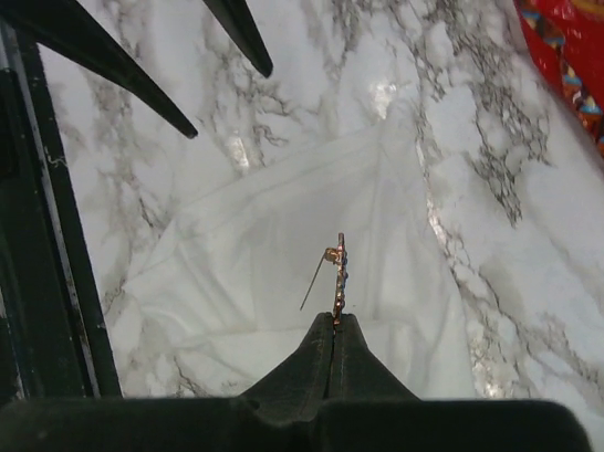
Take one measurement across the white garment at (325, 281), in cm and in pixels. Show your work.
Real size ~ 25.6 cm
Endpoints: (163, 326), (439, 251)
Size in pixels = sqrt((439 - 163)**2 + (326 - 251)**2) = 286 px
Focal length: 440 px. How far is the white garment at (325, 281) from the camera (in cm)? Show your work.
Distance from the camera = focal length * real size / size in pixels = 440 * 25.6 / 286 = 39.4 cm
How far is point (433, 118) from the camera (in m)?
0.364
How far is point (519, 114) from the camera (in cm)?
35.3
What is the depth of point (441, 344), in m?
0.349
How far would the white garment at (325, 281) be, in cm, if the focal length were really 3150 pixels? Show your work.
Distance from the camera = focal length * real size / size in pixels = 3150 * 25.6 / 286 = 282.0 cm
